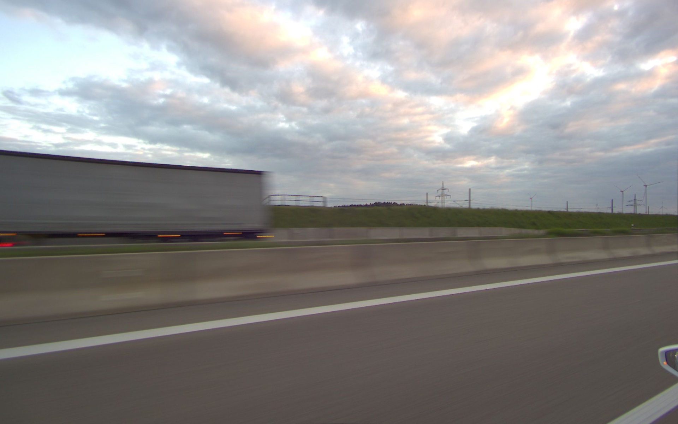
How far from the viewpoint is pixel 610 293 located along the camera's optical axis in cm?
667

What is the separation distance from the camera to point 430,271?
26.3ft

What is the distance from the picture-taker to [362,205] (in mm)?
37296

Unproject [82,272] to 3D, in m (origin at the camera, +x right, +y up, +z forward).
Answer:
(-3.68, -0.79, 4.95)

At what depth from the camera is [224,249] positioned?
19.6 feet

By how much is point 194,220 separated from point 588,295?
15.4 metres

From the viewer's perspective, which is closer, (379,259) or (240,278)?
(240,278)

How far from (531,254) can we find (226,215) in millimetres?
13380

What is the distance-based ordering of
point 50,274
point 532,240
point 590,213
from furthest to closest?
1. point 590,213
2. point 532,240
3. point 50,274

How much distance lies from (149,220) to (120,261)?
11700mm

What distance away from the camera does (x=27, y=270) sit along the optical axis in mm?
4660

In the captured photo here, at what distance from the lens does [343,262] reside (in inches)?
279

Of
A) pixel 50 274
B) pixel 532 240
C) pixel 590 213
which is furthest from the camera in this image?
pixel 590 213

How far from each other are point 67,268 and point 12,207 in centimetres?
1222

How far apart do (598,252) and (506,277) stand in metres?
6.54

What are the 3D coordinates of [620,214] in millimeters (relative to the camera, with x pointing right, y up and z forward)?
(52900, 25, 65947)

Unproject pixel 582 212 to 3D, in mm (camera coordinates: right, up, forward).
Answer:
(40696, 305, 58629)

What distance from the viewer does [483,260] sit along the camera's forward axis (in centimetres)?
910

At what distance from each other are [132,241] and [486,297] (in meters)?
6.81

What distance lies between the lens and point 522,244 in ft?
33.2

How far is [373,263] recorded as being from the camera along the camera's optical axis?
7.45 metres

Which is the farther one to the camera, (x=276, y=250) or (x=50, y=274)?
(x=276, y=250)

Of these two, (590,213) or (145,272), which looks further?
(590,213)
